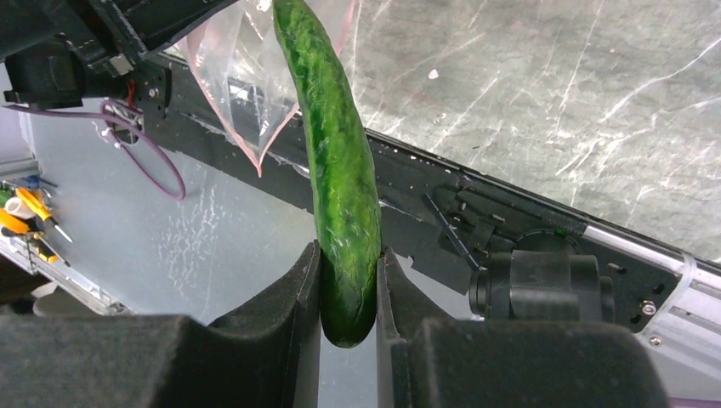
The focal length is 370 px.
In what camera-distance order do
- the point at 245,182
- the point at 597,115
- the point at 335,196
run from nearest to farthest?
the point at 335,196 < the point at 597,115 < the point at 245,182

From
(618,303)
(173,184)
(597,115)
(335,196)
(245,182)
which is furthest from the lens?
(173,184)

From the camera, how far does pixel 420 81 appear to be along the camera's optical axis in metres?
0.360

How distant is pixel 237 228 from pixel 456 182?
32.1 cm

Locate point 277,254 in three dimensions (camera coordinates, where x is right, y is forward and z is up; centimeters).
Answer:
(-12.4, 50.9, -7.2)

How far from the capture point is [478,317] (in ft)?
1.253

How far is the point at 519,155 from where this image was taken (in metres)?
0.342

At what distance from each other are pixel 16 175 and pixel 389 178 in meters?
0.756

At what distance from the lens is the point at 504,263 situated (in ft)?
0.819

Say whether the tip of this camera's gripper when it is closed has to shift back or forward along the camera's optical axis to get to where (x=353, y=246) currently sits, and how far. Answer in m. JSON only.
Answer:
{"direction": "back", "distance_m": 0.023}

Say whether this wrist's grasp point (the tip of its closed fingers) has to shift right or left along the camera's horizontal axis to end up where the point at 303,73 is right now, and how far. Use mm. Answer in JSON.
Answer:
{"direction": "left", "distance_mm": 26}

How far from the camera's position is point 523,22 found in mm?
309

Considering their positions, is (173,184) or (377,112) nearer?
(377,112)

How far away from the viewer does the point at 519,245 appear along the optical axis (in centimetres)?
32.7

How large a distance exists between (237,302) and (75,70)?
0.379 m

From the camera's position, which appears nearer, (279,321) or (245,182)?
(279,321)

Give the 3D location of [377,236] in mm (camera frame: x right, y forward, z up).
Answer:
(4, 133, -12)

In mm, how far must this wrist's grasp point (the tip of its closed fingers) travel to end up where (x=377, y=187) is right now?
266

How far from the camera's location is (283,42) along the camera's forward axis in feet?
0.656

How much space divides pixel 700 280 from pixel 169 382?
0.412 metres

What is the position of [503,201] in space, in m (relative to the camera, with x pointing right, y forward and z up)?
(0.131, 0.353, 0.001)

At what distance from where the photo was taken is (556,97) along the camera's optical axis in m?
0.315

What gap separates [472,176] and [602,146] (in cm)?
11.3

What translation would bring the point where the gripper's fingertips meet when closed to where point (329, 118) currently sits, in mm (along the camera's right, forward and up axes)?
(-11, 10, 55)

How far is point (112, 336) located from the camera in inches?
1.26

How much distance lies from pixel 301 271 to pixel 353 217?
32mm
